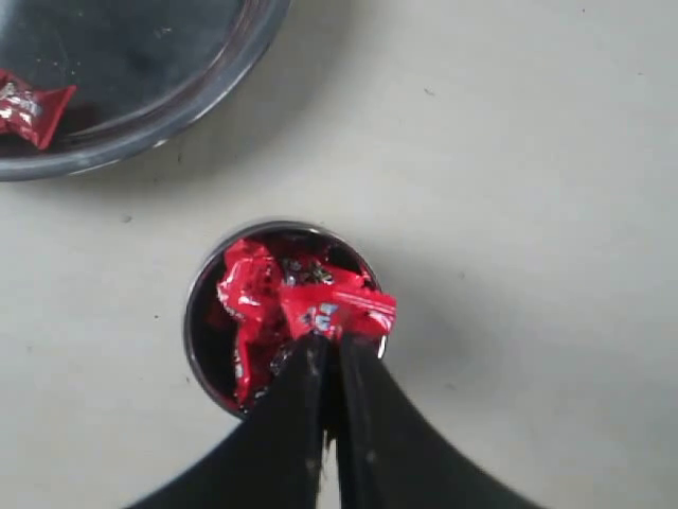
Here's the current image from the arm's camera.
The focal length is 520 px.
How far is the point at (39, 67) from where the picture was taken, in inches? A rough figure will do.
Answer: 9
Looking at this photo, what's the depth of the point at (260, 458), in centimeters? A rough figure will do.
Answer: 7
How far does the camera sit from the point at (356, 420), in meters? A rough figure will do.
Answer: 0.08
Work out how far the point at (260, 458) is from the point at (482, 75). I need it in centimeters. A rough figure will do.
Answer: 24
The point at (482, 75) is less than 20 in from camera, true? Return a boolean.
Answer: true
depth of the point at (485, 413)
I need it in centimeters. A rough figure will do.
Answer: 26
